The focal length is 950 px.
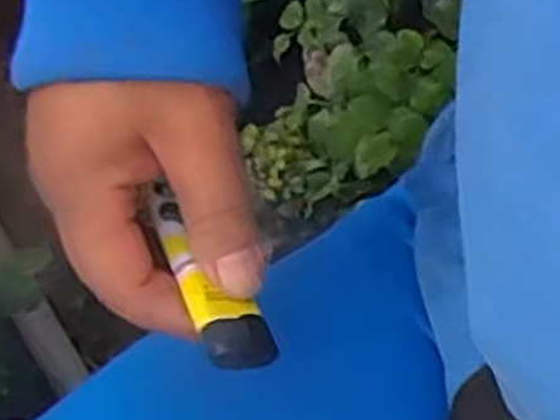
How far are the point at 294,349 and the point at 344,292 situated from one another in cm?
3.6

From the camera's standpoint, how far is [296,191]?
661 mm

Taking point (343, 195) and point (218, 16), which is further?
point (343, 195)

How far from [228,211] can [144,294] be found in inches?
1.45

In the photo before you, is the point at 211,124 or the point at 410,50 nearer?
the point at 211,124

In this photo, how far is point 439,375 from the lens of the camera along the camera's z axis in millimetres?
383

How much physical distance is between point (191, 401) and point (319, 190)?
0.292 meters

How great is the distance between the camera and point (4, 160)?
36.01 inches

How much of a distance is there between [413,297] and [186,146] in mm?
157

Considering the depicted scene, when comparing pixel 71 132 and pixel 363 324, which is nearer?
pixel 71 132

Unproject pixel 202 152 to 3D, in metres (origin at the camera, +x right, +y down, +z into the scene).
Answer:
(-0.023, -0.017, 0.284)

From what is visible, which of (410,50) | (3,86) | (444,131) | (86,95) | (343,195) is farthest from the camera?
(3,86)

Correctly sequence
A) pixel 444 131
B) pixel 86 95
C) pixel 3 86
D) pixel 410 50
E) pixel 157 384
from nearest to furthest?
pixel 86 95, pixel 157 384, pixel 444 131, pixel 410 50, pixel 3 86

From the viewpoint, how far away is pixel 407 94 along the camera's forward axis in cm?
56.0

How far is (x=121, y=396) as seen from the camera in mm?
390

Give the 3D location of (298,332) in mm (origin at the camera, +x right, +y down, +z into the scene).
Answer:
(8, 51, 399)

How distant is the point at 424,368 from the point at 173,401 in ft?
0.331

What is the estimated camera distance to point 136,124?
27.6cm

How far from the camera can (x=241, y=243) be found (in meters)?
0.299

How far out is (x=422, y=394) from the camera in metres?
0.381

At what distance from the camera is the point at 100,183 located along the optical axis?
28.2 cm

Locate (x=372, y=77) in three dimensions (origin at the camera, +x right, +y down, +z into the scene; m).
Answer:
(0.057, -0.082, 0.590)
